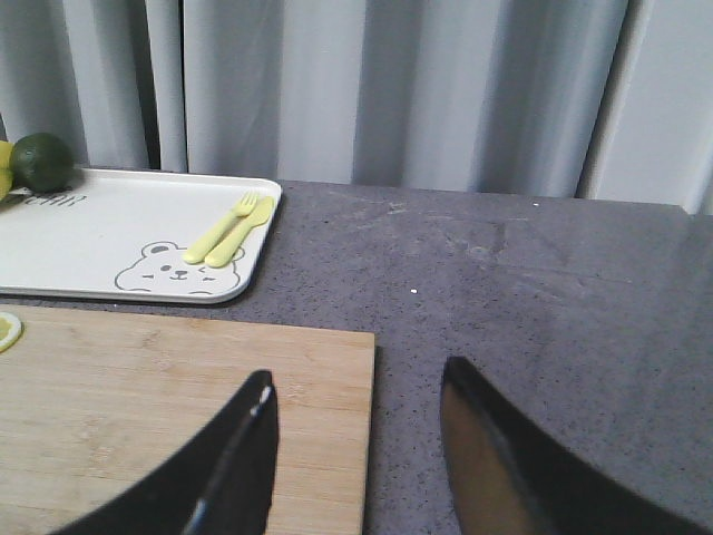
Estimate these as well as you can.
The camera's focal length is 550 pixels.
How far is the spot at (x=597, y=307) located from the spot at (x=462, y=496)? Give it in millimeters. ~464 mm
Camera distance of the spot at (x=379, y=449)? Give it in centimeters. ~36.1 cm
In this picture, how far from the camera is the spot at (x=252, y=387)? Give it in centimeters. ~10.2 cm
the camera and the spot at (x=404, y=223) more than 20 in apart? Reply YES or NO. YES
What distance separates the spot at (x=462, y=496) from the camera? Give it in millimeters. ~100 mm
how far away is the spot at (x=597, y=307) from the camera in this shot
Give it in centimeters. ~51.4 cm
